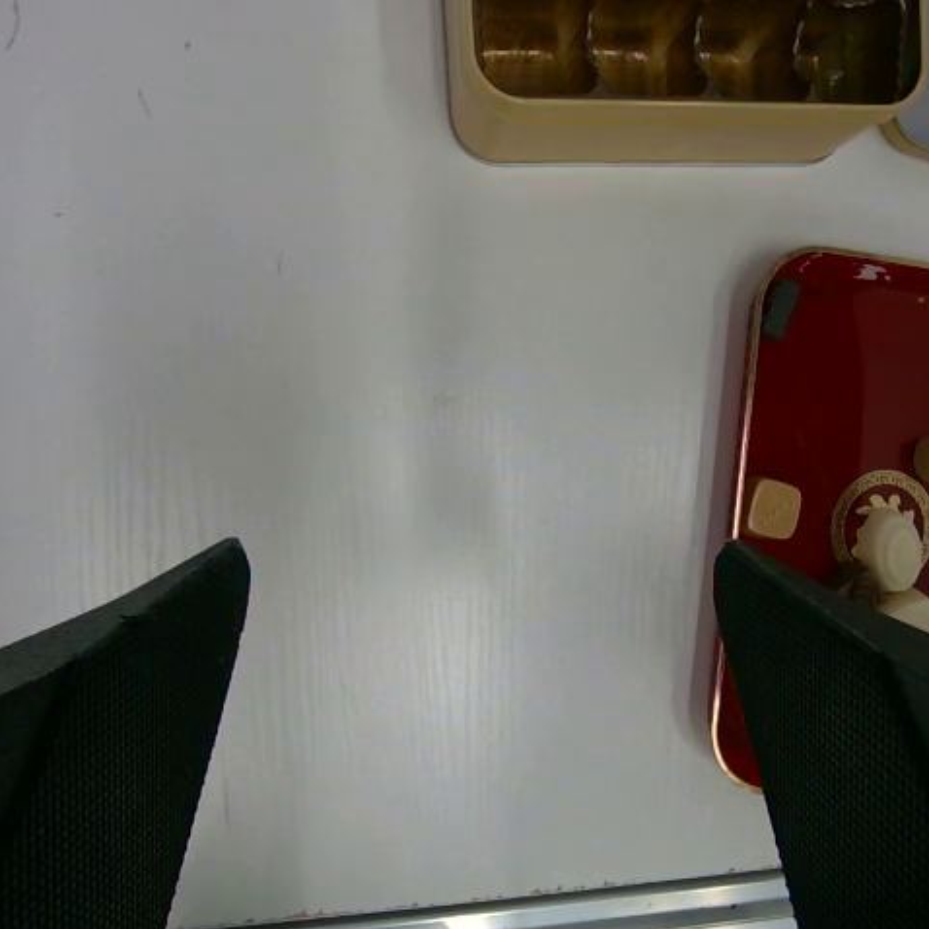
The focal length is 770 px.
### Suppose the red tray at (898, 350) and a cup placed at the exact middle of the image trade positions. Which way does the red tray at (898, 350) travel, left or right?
Left

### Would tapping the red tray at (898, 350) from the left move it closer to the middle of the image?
No

